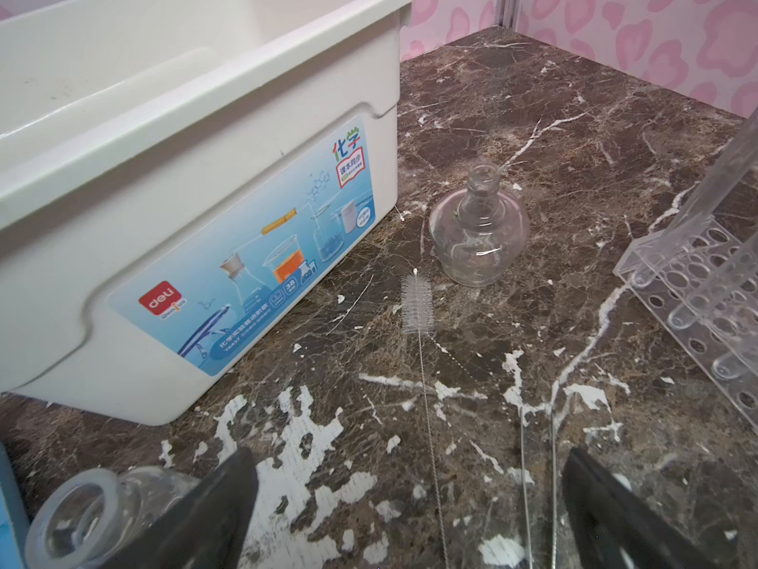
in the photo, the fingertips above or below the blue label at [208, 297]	below
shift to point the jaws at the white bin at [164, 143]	101mm left / 77mm up
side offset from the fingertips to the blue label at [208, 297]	117mm left
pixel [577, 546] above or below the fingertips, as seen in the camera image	below
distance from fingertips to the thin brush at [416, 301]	172mm
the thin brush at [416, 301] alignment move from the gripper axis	11mm right / 42mm down
